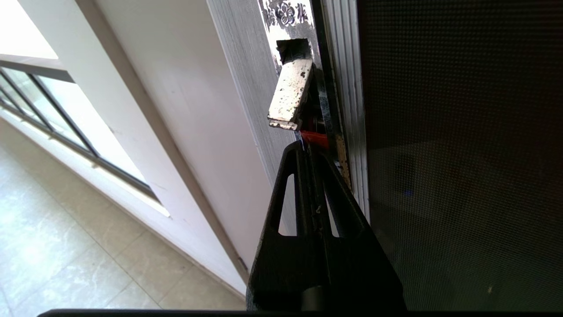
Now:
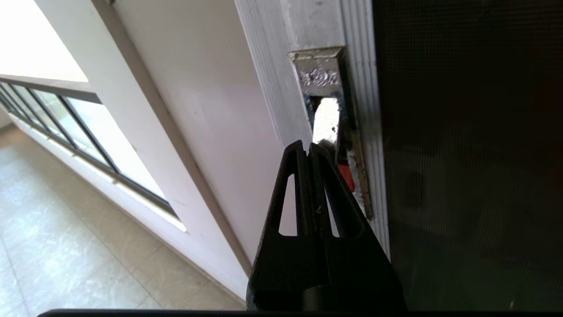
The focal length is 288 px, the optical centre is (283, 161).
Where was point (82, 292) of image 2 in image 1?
[63, 278]
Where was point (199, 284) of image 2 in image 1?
[184, 268]
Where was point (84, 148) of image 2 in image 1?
[61, 130]
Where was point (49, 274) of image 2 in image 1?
[27, 261]
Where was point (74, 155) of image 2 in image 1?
[50, 138]
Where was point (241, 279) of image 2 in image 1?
[225, 263]
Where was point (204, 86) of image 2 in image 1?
[181, 63]
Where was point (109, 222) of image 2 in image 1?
[90, 207]
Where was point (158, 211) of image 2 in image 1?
[140, 196]
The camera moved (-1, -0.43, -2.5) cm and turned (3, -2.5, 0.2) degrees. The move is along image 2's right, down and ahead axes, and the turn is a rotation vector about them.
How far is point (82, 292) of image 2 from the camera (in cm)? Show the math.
Same point in image 1: (63, 278)
Lens distortion: small
With the camera's turn undone = (63, 278) rotated by (-3, 2.5, -0.2) degrees = (78, 293)
Shift in x = 78 - 82 = -4 px, too small to triangulate
Estimated depth ~ 197.4 cm
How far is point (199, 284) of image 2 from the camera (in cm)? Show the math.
Same point in image 1: (184, 268)
Lens distortion: small
With the camera's turn undone = (184, 268) rotated by (-3, 2.5, -0.2) degrees = (196, 284)
Shift in x = 196 - 199 = -3 px, too small to triangulate
Estimated depth ~ 178.7 cm
